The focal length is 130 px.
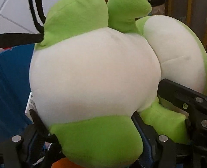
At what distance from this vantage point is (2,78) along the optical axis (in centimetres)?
33.4

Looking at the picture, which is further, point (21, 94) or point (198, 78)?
point (21, 94)

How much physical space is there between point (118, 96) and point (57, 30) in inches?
2.40

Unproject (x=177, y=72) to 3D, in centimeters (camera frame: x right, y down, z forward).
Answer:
(6.8, -1.0, 11.0)

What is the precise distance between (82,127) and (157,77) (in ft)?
0.25

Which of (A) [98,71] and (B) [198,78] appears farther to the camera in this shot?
(B) [198,78]

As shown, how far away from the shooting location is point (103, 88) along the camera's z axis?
8.3 centimetres

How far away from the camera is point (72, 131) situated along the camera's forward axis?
81mm

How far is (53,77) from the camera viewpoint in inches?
3.04

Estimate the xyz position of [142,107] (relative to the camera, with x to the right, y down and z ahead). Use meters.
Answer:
(0.033, 0.020, 0.108)

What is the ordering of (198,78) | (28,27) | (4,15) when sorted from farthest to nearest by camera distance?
(28,27)
(4,15)
(198,78)

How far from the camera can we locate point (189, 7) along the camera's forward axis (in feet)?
2.72

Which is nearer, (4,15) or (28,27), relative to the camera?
(4,15)

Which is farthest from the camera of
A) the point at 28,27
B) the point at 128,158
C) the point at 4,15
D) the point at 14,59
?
the point at 28,27

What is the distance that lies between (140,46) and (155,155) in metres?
0.08

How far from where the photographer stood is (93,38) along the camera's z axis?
8.6 cm

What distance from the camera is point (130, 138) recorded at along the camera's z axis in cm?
7.8

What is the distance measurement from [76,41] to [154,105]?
85 mm

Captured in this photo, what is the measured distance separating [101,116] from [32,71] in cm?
5.6

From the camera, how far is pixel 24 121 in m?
0.34

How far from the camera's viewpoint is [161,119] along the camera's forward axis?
0.326 feet

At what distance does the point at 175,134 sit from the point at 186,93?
33mm

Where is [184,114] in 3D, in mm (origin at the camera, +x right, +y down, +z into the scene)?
(69, 26, 96)
